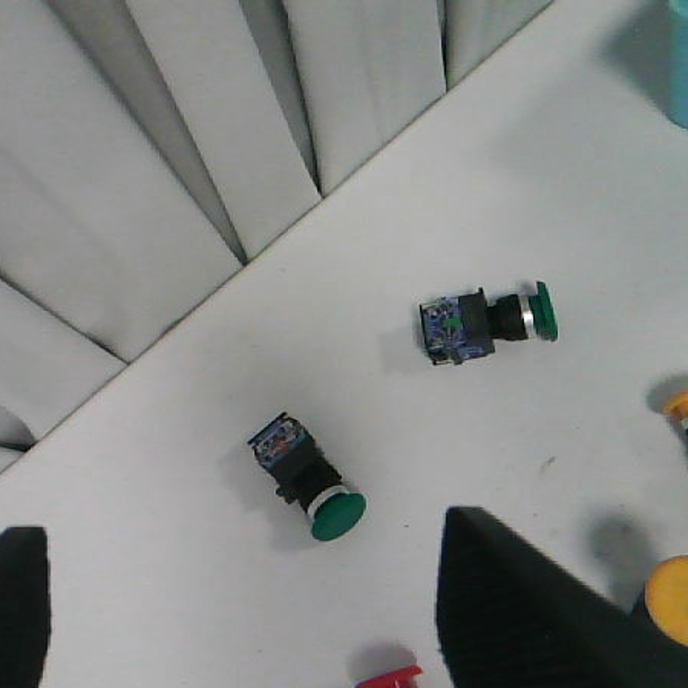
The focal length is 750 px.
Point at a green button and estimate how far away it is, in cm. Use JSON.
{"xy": [344, 509], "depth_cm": 45.0}
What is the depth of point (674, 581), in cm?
33.0
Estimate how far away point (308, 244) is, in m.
0.56
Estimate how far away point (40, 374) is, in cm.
49.4
